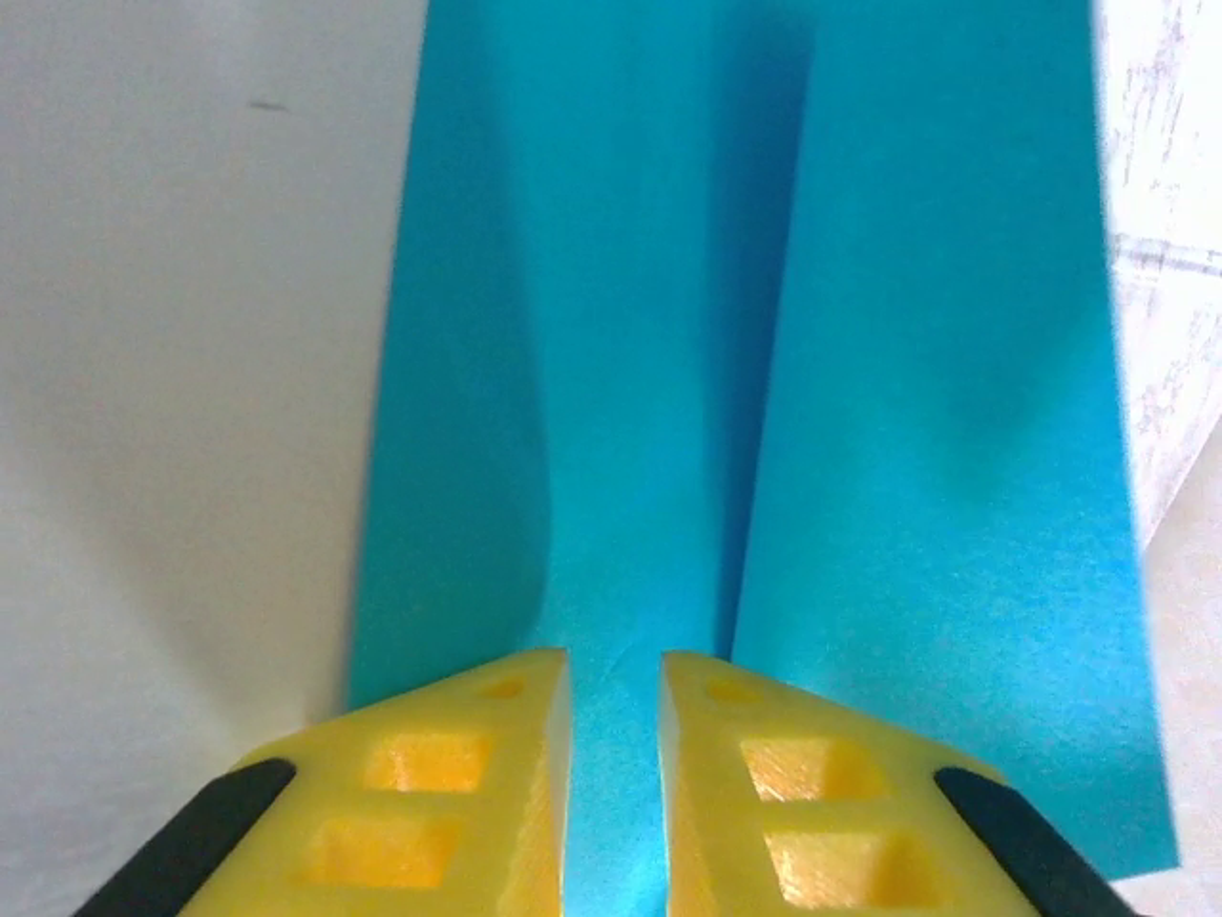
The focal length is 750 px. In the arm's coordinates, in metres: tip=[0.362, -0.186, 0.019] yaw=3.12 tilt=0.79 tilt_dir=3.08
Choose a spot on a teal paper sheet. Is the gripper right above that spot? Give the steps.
Teal paper sheet: pixel (596, 256)
Where the gripper would land: (571, 653)
Offset right in the picture: about 0.007 m
Offset up in the picture: about 0.051 m
Picture right, in the arm's axes = (cos(yaw), sin(yaw)) = (cos(3.12), sin(3.12)) = (-1.000, 0.022)
Picture up, in the arm's axes = (-sin(yaw), cos(yaw)) = (-0.022, -1.000)
Move = offset right * picture right + offset up * picture up = 0.007 * (-1.000, 0.022) + 0.051 * (-0.022, -1.000) = (-0.008, -0.051) m
Target = tip + move = (0.362, -0.186) + (-0.008, -0.051) = (0.354, -0.237) m
Length of the move = sqrt((-0.008)^2 + (-0.051)^2) = 0.052 m
Lined up (within 0.02 m)? 0.052 >= 0.02, so no
